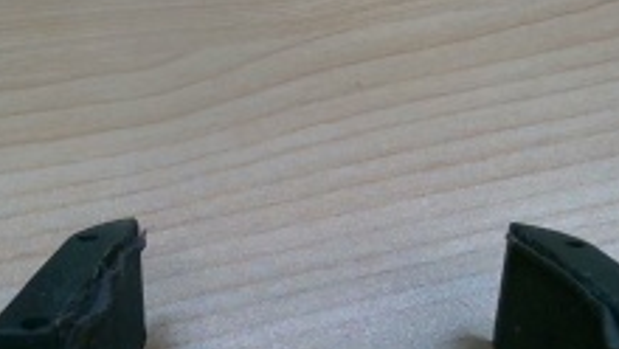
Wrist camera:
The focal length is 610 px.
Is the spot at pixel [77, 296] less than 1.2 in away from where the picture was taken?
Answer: no
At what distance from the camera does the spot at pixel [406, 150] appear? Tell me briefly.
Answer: Looks like 5.4 in.
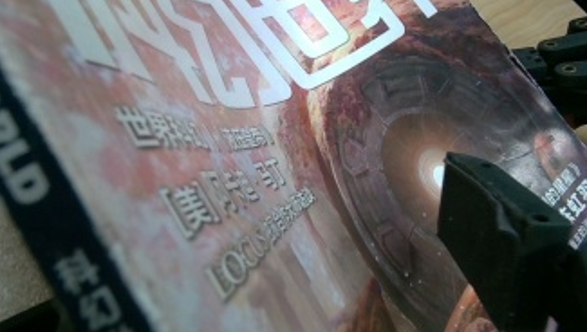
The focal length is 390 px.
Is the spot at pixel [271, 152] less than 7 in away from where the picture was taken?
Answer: yes
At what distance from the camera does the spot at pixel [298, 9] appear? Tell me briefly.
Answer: Looks like 5.4 in.
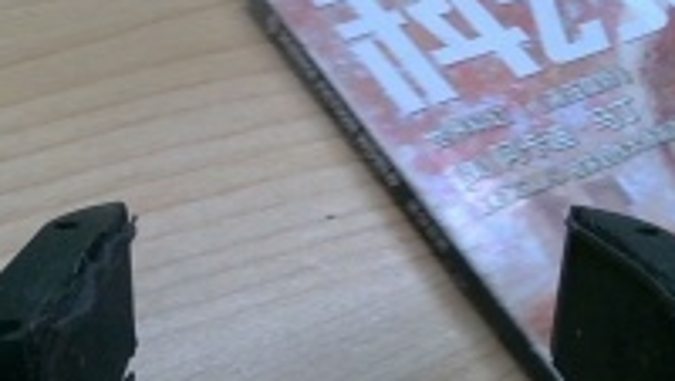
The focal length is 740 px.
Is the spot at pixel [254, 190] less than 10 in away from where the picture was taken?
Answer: yes
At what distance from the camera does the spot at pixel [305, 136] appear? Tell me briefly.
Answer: Looks like 6.0 in.
